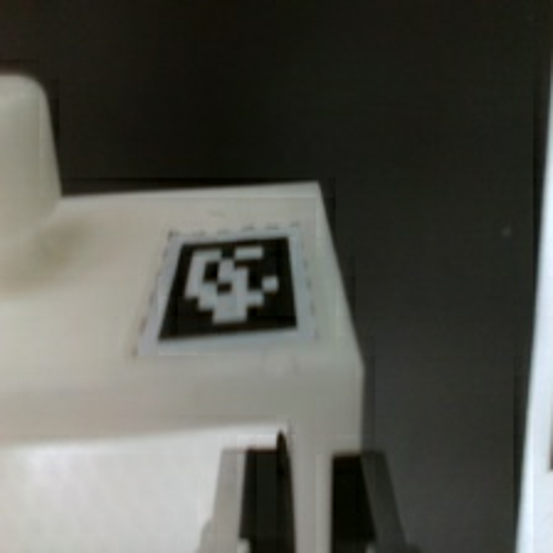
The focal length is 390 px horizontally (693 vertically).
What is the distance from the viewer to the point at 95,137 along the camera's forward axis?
15.9 cm

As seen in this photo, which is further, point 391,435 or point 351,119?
point 391,435

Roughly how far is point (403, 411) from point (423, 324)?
0.024 meters

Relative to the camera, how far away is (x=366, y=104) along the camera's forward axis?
0.504 feet

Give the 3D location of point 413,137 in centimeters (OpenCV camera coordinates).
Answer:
(5.3, -3.0, 15.5)

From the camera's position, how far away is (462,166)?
0.514ft

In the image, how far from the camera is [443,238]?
0.162 metres

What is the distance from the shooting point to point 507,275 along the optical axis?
0.164 meters

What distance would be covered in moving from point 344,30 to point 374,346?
7.5 cm

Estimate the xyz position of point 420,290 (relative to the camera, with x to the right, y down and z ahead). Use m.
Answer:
(0.060, 0.004, 0.166)

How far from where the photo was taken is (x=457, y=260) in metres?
0.163

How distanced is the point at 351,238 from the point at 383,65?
4.0cm

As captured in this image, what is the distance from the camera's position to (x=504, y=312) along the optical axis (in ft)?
0.547

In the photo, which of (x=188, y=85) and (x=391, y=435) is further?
(x=391, y=435)

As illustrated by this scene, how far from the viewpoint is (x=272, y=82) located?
15.3 cm

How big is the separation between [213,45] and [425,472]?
0.140 metres

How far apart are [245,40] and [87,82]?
0.064 m

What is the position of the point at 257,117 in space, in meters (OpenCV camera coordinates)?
(-0.009, -0.035, 0.156)

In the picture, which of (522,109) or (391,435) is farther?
(391,435)

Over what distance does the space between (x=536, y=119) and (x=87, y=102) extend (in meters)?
0.178

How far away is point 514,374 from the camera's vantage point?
171 millimetres
